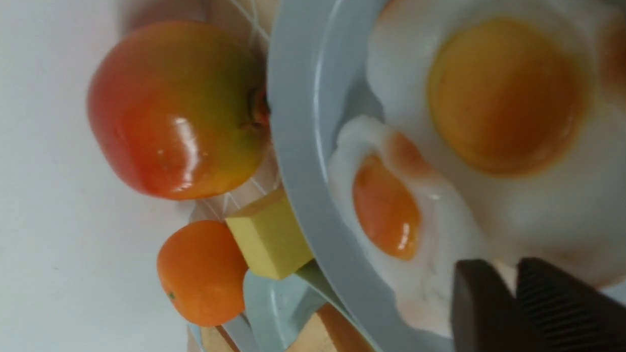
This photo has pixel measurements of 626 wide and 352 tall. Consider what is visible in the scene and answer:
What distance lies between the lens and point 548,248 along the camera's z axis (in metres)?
0.11

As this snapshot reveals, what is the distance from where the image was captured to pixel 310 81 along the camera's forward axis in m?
0.17

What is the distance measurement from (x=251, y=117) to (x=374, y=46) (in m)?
0.07

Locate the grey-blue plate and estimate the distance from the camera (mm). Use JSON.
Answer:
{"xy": [299, 120], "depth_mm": 185}

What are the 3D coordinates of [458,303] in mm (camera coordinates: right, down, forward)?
(34, 29, 105)

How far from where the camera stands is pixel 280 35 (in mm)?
163

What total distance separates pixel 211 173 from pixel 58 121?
0.339 ft

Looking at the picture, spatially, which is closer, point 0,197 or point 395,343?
point 395,343

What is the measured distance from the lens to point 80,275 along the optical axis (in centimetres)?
36.2

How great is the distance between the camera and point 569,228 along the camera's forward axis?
107 mm

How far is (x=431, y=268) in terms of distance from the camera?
5.50 inches

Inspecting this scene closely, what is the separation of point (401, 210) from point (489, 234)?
0.03 meters

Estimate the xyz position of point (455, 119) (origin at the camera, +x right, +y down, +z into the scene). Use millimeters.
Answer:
(36, -14, 115)

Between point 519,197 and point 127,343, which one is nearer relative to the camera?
point 519,197

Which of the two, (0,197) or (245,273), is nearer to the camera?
(0,197)

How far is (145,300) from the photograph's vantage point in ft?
1.62

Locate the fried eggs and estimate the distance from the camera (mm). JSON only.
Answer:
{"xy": [501, 95], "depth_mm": 104}

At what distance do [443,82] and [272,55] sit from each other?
0.240 ft

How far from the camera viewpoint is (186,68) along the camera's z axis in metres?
0.17
